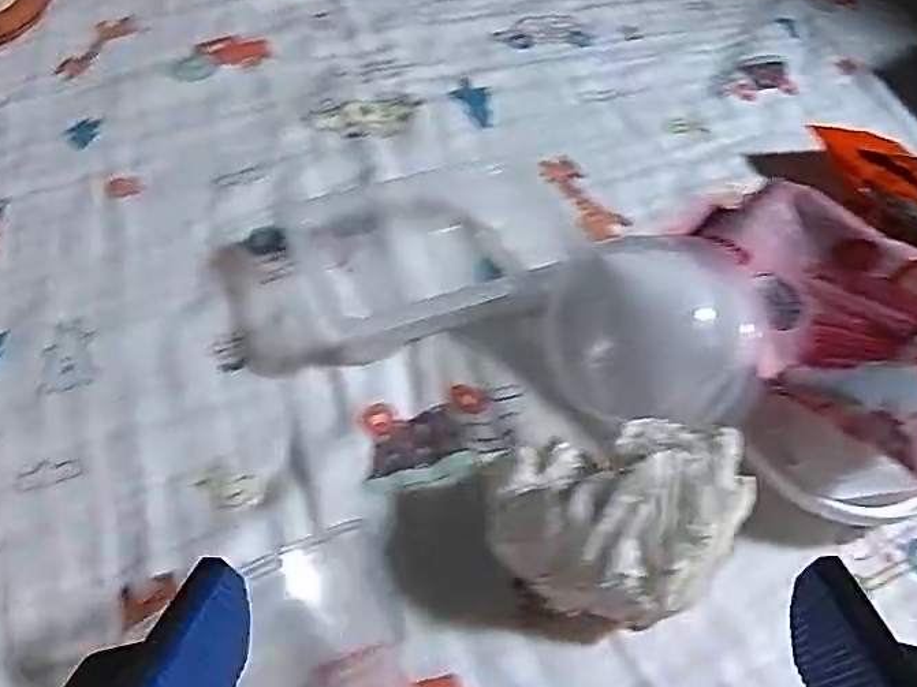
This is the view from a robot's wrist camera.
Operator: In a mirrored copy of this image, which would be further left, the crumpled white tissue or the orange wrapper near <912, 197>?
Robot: the orange wrapper
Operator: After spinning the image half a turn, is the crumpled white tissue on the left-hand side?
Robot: yes
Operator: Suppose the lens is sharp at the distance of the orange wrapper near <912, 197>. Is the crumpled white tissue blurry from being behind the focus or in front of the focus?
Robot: in front of the focus
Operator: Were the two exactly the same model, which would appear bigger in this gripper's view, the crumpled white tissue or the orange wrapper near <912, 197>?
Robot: the crumpled white tissue
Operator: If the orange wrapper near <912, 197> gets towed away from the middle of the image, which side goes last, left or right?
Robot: left
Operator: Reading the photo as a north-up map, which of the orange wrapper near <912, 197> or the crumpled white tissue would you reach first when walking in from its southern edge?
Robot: the crumpled white tissue
